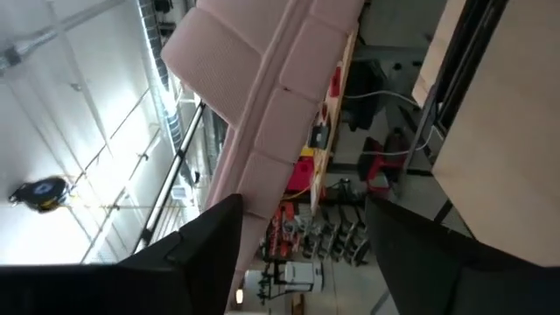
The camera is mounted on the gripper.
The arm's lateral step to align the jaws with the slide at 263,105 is 0.6 inches to the left.
